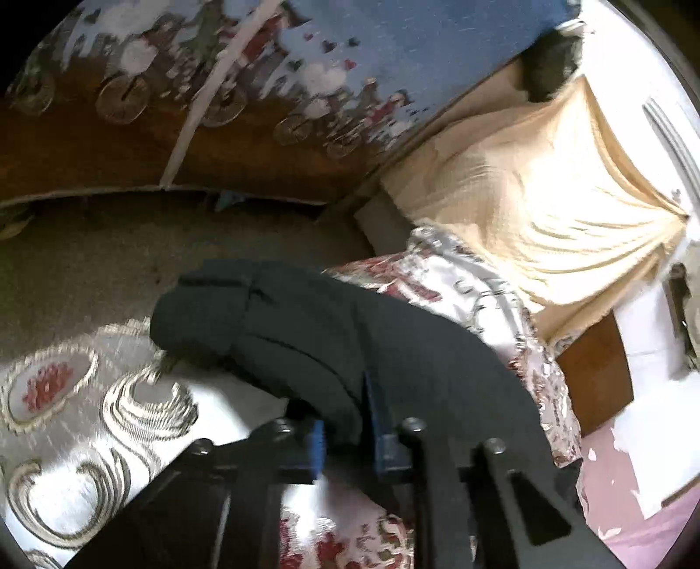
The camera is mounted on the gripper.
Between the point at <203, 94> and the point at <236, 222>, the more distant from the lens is the point at <236, 222>.
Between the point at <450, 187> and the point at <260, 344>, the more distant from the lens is the point at <450, 187>.
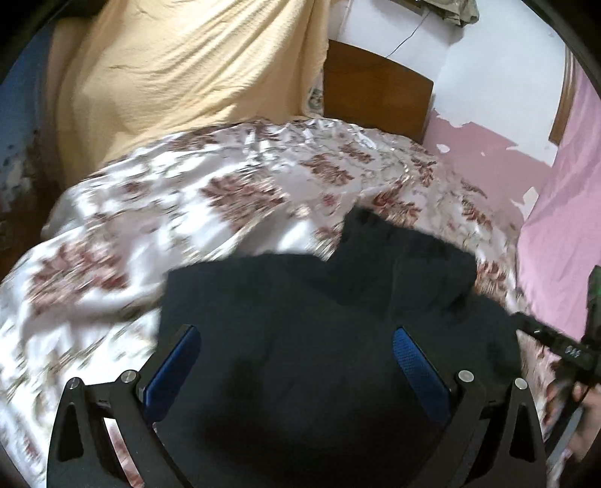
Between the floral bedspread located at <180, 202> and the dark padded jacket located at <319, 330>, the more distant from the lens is the floral bedspread.
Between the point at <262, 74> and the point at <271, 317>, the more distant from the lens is the point at <262, 74>.
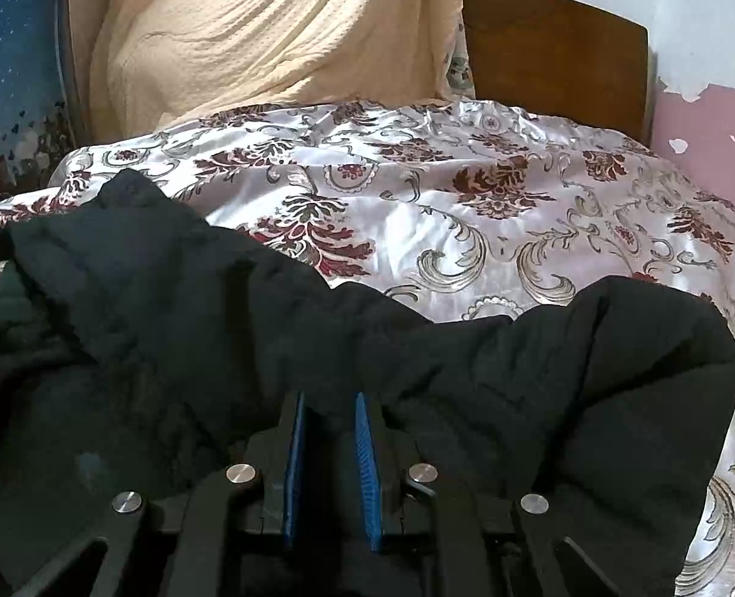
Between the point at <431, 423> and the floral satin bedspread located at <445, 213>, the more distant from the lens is the floral satin bedspread located at <445, 213>.
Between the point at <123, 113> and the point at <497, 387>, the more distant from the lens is the point at <123, 113>.
